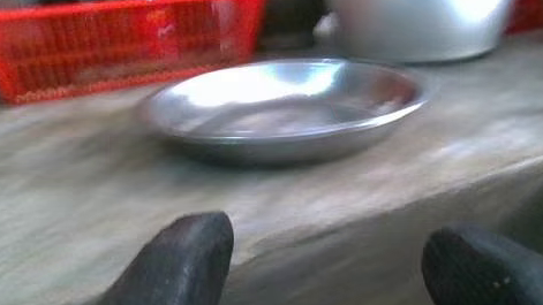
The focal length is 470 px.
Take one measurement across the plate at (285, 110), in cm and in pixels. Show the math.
Actual size ~ 16.2 cm
Edge pixels: (148, 124), (427, 97)
Size in the image = sqrt((427 - 148)**2 + (124 - 97)**2) = 280 px
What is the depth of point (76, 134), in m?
0.351
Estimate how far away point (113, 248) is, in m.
0.200
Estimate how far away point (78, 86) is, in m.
0.461
